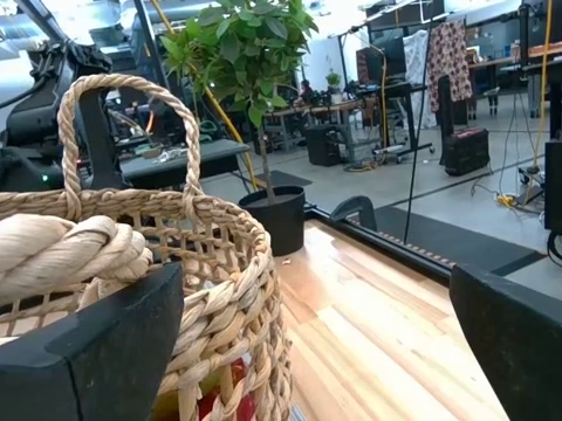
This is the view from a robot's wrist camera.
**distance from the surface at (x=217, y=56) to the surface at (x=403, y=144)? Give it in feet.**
17.1

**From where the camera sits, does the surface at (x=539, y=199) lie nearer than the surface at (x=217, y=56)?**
no

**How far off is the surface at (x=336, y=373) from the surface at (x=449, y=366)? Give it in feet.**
0.3

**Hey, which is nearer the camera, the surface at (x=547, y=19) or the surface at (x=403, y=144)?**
surface at (x=547, y=19)

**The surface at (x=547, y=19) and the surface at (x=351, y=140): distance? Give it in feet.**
10.5

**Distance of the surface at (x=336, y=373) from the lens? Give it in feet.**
1.1

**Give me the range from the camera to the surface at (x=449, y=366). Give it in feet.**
1.1

